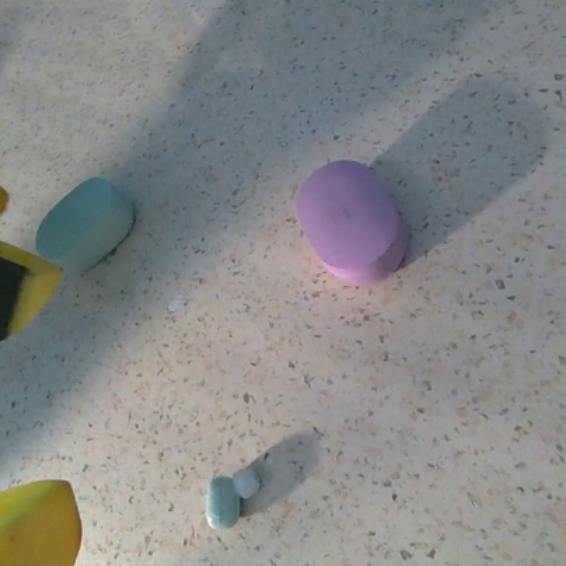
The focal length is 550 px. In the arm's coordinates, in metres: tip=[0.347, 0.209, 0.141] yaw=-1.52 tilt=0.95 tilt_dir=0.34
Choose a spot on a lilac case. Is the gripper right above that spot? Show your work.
Lilac case: pixel (352, 219)
Where the gripper would land: (451, 536)
Gap right in the image ≈ -0.024 m
Gap up in the image ≈ 0.126 m
Image right, in the arm's axes = (cos(yaw), sin(yaw)) = (cos(-1.52), sin(-1.52)) = (0.051, -0.999)
Image up, in the arm's axes = (-sin(yaw), cos(yaw)) = (0.999, 0.051)
Move = gap right × image right + gap up × image up = -0.024 × (0.051, -0.999) + 0.126 × (0.999, 0.051) = (0.125, 0.030) m
New position = tip + move = (0.347, 0.209) + (0.125, 0.030) = (0.472, 0.239) m
Distance to move = √(0.125² + 0.030²) = 0.129 m
Lined up (within 0.02 m)? 0.129 ≥ 0.02, so no
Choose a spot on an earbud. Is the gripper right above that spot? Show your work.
Earbud: pixel (224, 499)
Where the gripper would land: (451, 536)
Gap right in the image ≈ -0.090 m
Gap up in the image ≈ 0.016 m
Image right, in the arm's axes = (cos(yaw), sin(yaw)) = (cos(-1.52), sin(-1.52)) = (0.051, -0.999)
Image up, in the arm's axes = (-sin(yaw), cos(yaw)) = (0.999, 0.051)
Move = gap right × image right + gap up × image up = -0.090 × (0.051, -0.999) + 0.016 × (0.999, 0.051) = (0.011, 0.091) m
New position = tip + move = (0.347, 0.209) + (0.011, 0.091) = (0.358, 0.300) m
Distance to move = √(0.011² + 0.091²) = 0.092 m
Lined up (within 0.02 m)? 0.092 ≥ 0.02, so no
